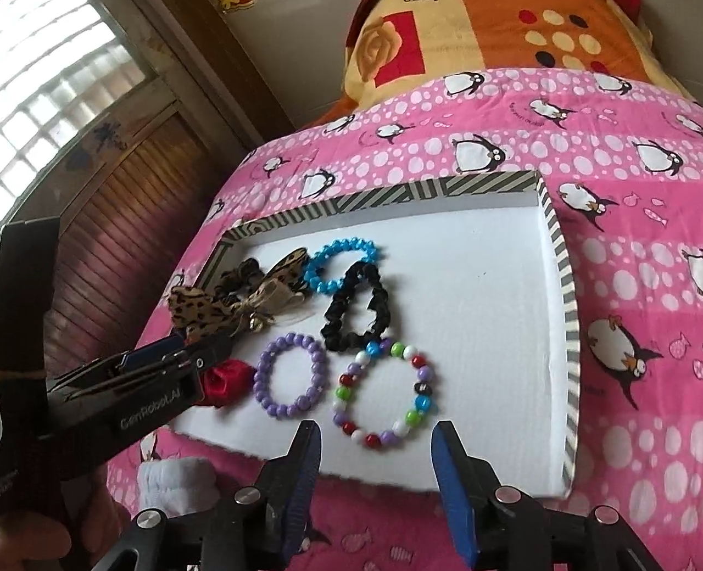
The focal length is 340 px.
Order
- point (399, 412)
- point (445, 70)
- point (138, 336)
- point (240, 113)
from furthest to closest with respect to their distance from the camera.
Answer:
point (240, 113) → point (138, 336) → point (445, 70) → point (399, 412)

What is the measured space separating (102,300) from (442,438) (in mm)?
572

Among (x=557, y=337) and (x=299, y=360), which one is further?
(x=299, y=360)

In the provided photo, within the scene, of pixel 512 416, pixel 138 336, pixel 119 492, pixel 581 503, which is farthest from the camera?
pixel 138 336

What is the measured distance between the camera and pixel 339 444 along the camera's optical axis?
19.2cm

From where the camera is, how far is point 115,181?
18.58 inches

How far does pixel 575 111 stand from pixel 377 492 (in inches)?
16.08

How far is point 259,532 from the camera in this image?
60 millimetres

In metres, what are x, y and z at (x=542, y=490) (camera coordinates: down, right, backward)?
(0.099, 0.097, -0.128)

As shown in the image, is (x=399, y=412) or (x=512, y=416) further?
(x=399, y=412)

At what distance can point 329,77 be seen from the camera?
2.259 feet

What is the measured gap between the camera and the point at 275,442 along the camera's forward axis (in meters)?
0.212

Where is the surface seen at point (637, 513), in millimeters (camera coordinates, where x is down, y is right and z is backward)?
(107, 146, -94)

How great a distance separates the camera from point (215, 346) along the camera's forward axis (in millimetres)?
195

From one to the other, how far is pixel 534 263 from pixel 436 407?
0.405 ft

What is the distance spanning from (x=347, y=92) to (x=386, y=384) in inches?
21.12

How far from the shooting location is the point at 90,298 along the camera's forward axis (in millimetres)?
435

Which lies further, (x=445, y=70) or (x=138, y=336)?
(x=138, y=336)

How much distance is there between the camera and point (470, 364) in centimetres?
19.1

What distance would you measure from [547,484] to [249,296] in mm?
273

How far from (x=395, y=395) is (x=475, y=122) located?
11.97 inches

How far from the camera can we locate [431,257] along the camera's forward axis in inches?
10.10

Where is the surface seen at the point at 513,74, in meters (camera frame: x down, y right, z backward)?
(-0.273, 0.190, -0.326)
